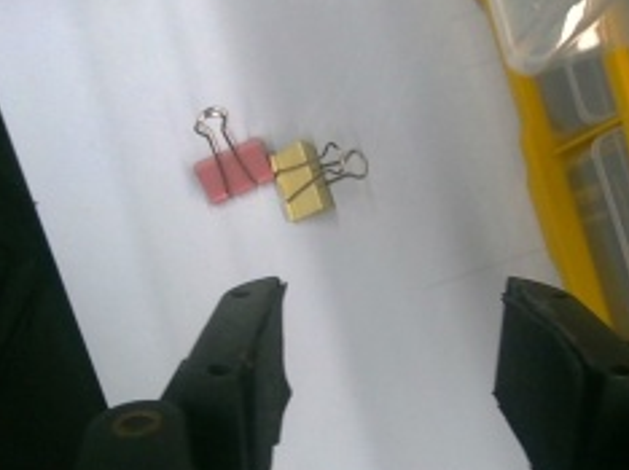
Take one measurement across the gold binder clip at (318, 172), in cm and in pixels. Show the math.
Actual size ≈ 5.5 cm
Endpoints: (278, 189), (360, 156)
Apparent size = √((360 − 278)² + (189 − 156)²) = 88 px
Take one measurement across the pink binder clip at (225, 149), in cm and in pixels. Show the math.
Actual size ≈ 5.7 cm
Endpoints: (207, 107), (244, 191)
Apparent size = √((244 − 207)² + (191 − 107)²) = 92 px
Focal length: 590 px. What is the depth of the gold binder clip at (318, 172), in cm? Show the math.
Distance = focal length × actual size / apparent size = 590 × 5.5 / 88 = 36.9 cm
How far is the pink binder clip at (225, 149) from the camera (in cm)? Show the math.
Distance = focal length × actual size / apparent size = 590 × 5.7 / 92 = 36.6 cm
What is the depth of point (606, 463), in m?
0.080
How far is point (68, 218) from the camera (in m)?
0.354
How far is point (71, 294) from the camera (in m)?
0.357
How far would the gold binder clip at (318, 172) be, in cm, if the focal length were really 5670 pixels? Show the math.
Distance = focal length × actual size / apparent size = 5670 × 5.5 / 88 = 354.4 cm
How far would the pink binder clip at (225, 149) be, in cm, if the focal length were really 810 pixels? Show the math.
Distance = focal length × actual size / apparent size = 810 × 5.7 / 92 = 50.2 cm
